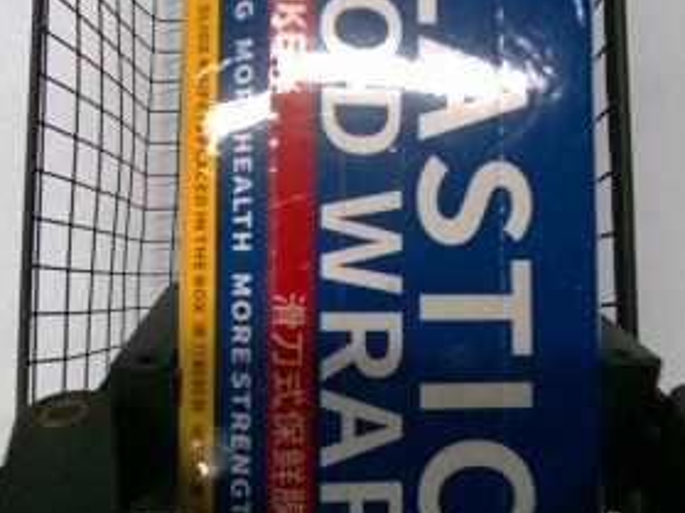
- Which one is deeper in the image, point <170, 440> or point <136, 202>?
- Point <136, 202>
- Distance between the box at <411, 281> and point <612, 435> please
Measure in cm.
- 3.1 centimetres
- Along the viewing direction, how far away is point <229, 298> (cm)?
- 5.7 centimetres
